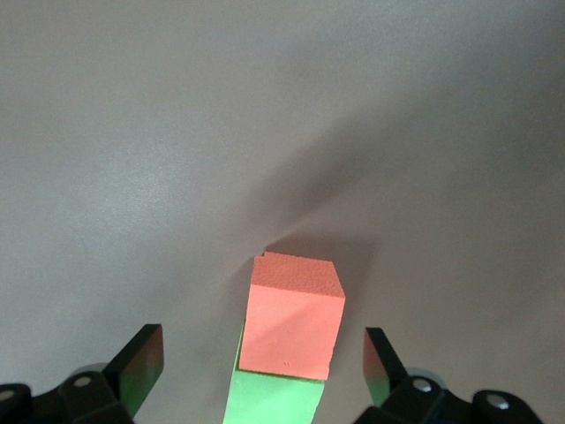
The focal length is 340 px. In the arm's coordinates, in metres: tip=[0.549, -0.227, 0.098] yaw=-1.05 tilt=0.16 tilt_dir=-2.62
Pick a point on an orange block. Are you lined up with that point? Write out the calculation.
Orange block: pixel (291, 322)
Spot straight below the gripper: (268, 299)
Offset right in the image ≈ 0.014 m
Offset up in the image ≈ -0.016 m
Image right, in the arm's axes = (cos(yaw), sin(yaw)) = (cos(-1.05), sin(-1.05)) = (0.498, -0.867)
Image up, in the arm's axes = (-sin(yaw), cos(yaw)) = (0.867, 0.498)
Move = offset right × image right + offset up × image up = 0.014 × (0.498, -0.867) + (-0.016) × (0.867, 0.498) = (-0.007, -0.020) m
New position = tip + move = (0.549, -0.227) + (-0.007, -0.020) = (0.542, -0.247) m
Length of the move = √((-0.007)² + (-0.020)²) = 0.021 m
Lined up (within 0.02 m)? 0.021 ≥ 0.02, so no
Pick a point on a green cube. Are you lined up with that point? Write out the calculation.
Green cube: pixel (274, 402)
Spot straight below the gripper: (268, 299)
Offset right in the image ≈ 0.002 m
Offset up in the image ≈ -0.077 m
Image right, in the arm's axes = (cos(yaw), sin(yaw)) = (cos(-1.05), sin(-1.05)) = (0.498, -0.867)
Image up, in the arm's axes = (-sin(yaw), cos(yaw)) = (0.867, 0.498)
Move = offset right × image right + offset up × image up = 0.002 × (0.498, -0.867) + (-0.077) × (0.867, 0.498) = (-0.066, -0.040) m
New position = tip + move = (0.549, -0.227) + (-0.066, -0.040) = (0.483, -0.267) m
Length of the move = √((-0.066)² + (-0.040)²) = 0.077 m
Lined up (within 0.02 m)? 0.077 ≥ 0.02, so no
